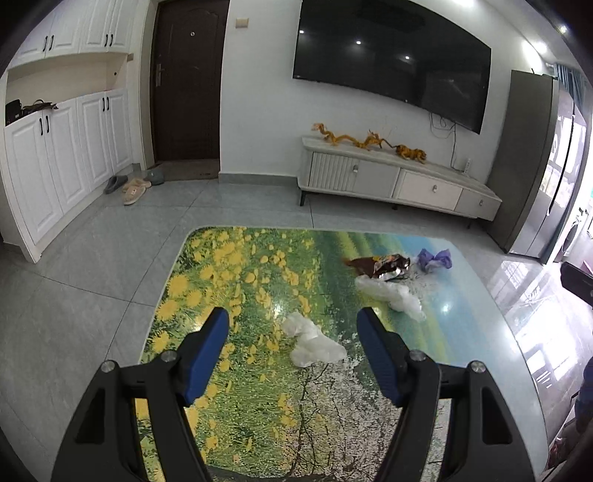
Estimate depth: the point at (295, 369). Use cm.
The depth is 22.4 cm.
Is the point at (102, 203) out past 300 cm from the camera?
No.
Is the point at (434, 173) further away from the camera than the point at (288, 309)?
Yes.
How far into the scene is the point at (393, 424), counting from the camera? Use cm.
It's about 17.0 cm away.
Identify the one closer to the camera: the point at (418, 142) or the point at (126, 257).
The point at (126, 257) is in front.
